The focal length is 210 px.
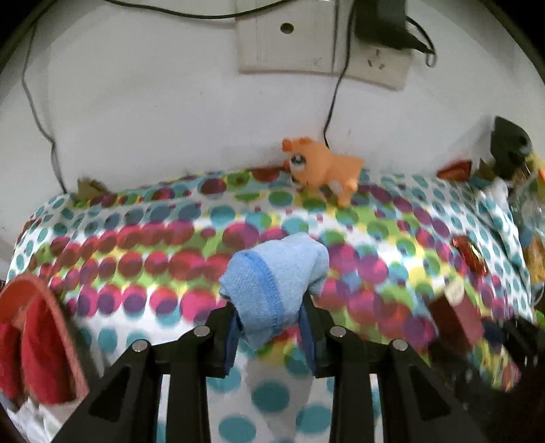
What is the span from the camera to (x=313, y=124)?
7.61 inches

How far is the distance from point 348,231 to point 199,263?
135 mm

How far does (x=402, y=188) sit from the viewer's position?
0.735 ft

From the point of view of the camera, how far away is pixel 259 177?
22.6 cm

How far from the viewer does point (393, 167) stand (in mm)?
240

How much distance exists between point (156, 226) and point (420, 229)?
279 mm

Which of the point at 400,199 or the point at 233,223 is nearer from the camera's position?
the point at 233,223

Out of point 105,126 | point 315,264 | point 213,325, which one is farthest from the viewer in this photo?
point 105,126

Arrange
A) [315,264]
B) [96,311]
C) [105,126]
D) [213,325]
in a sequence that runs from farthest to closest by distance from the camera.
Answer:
[105,126] > [96,311] > [315,264] > [213,325]

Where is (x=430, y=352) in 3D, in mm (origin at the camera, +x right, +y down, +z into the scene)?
(131, 96, 112)

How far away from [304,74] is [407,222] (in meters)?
0.182

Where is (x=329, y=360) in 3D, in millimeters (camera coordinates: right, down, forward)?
(23, 48, 67)

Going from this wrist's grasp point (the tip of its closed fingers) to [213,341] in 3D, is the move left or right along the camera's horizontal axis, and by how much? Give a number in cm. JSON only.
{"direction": "left", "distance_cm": 2.2}

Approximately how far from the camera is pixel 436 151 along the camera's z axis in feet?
0.697

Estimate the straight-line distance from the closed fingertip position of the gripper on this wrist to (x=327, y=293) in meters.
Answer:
0.049

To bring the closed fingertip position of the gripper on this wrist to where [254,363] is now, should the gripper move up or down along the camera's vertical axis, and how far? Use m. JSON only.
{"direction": "down", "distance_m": 0.051}

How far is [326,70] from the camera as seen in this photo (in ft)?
0.460

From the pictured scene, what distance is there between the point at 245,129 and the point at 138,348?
20.3 centimetres

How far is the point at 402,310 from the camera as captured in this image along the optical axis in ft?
0.450

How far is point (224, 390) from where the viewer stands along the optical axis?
0.108 m

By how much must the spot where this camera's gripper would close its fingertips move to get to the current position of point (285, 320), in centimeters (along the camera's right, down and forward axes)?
(0.8, 0.5, -3.8)

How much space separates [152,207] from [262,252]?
0.168 metres

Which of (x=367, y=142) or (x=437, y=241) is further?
(x=367, y=142)

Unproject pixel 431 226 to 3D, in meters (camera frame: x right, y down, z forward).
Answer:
(0.187, -0.010, 0.189)

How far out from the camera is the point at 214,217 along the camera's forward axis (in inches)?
7.62

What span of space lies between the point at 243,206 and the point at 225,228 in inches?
1.19
